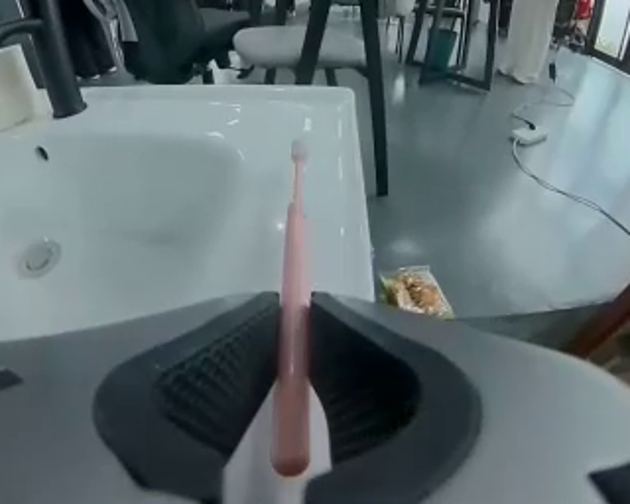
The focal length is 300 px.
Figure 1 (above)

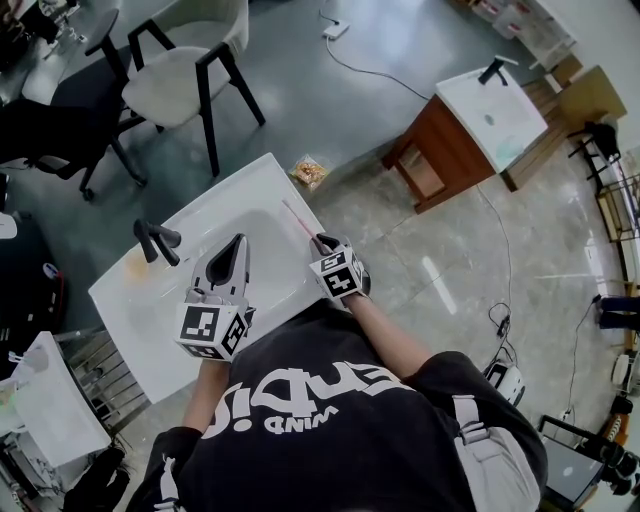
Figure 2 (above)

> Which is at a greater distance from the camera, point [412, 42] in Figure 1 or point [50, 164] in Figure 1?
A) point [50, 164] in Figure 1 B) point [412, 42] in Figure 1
B
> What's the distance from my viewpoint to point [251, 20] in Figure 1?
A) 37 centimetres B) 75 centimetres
B
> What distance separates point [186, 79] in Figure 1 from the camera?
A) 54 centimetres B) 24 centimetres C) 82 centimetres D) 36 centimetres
C
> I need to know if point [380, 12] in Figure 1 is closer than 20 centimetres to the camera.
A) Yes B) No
B
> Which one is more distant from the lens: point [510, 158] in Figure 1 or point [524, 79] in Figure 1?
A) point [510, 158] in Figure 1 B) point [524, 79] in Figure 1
B
